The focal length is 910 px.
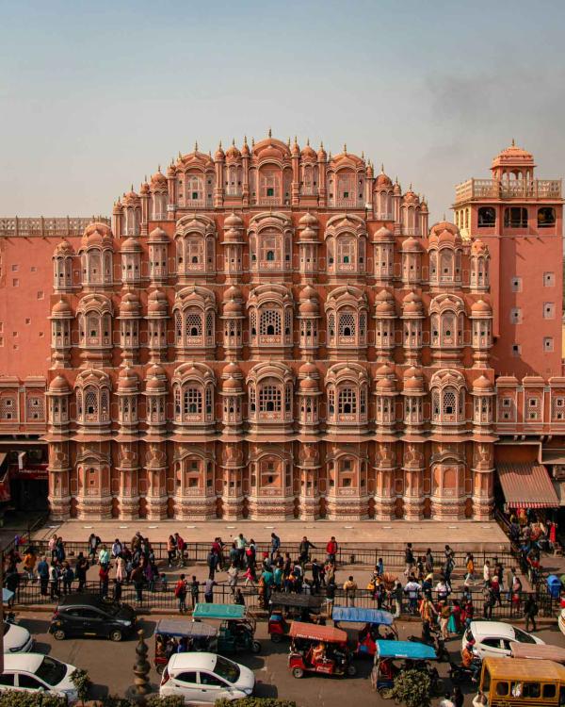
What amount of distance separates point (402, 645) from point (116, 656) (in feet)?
36.6

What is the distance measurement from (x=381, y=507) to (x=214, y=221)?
64.4ft

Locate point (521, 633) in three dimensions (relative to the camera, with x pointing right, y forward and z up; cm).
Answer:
(910, 3469, -1065)

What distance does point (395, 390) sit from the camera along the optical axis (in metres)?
53.6

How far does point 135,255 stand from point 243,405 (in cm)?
1101

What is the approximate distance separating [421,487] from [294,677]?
21672mm

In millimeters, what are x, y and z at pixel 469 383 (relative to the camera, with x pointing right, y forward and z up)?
(11024, 53656, -1749)

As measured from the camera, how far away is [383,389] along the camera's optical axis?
5303 centimetres

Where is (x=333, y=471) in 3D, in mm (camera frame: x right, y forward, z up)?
(3011, 53375, -6933)

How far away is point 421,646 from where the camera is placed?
105 ft

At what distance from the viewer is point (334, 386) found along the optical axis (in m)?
53.0

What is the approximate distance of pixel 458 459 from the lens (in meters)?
53.3

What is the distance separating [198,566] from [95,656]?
446 inches

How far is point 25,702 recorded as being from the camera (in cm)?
2694

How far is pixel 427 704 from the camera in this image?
96.1 ft

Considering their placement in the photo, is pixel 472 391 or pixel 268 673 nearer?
pixel 268 673

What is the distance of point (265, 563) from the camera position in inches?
1673

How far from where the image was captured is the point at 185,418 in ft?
174

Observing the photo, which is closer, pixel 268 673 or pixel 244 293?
pixel 268 673

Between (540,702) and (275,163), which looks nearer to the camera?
(540,702)

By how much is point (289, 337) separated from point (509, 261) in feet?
57.0
